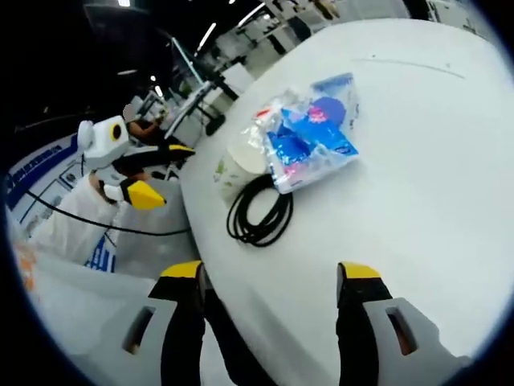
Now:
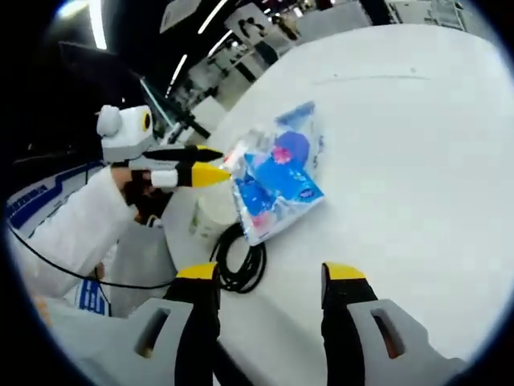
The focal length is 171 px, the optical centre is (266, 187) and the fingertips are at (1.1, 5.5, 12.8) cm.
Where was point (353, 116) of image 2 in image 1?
[389, 93]
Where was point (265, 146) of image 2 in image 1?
[299, 108]
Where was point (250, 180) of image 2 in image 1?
[284, 134]
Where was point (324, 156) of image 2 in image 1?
[359, 122]
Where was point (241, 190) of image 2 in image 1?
[273, 142]
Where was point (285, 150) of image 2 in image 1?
[321, 112]
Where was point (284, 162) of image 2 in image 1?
[320, 121]
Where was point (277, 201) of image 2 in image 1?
[316, 149]
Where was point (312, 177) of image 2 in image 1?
[347, 137]
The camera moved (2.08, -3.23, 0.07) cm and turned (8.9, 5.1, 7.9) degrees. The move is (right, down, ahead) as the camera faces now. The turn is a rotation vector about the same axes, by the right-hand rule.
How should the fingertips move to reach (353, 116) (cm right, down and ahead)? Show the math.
In image 1: (389, 93)
Lens distortion: too large to triangulate
Depth ≈ 23.8 cm
Right of the camera ≈ 14.5 cm
Down from the camera ≈ -11.8 cm
From the fingertips = (right, down, depth) − fingertips = (14.5, -11.8, 23.8) − (1.1, 5.5, 12.8) = (13.4, -17.3, 11.0) cm
Would closing now pinch that exact spot? no
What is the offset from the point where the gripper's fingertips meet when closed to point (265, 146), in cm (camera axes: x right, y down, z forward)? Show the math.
In image 1: (299, 108)
Lens distortion: too large to triangulate
Depth ≈ 33.1 cm
Right of the camera ≈ -0.2 cm
Down from the camera ≈ -8.1 cm
From the fingertips = (right, down, depth) − fingertips = (-0.2, -8.1, 33.1) − (1.1, 5.5, 12.8) = (-1.3, -13.6, 20.3) cm
Would closing now pinch that exact spot? no
